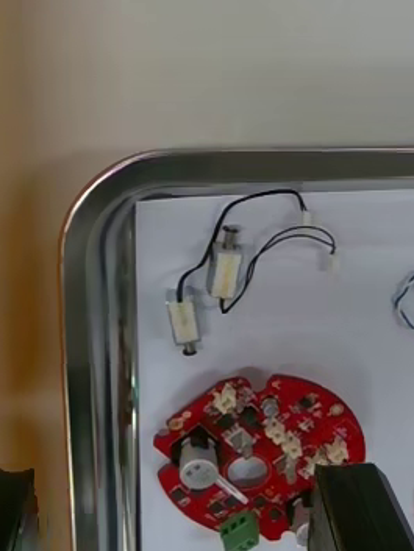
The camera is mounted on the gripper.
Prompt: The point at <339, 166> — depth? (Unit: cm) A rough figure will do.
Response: Looks like 22 cm.

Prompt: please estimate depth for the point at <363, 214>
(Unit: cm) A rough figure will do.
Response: The point at <363, 214> sits about 26 cm away.

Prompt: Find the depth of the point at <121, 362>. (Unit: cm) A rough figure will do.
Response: About 26 cm.

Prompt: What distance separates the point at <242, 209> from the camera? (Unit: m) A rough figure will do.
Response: About 0.25 m from the camera.

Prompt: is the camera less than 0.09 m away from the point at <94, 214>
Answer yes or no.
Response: no

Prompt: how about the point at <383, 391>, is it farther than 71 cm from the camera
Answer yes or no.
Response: no

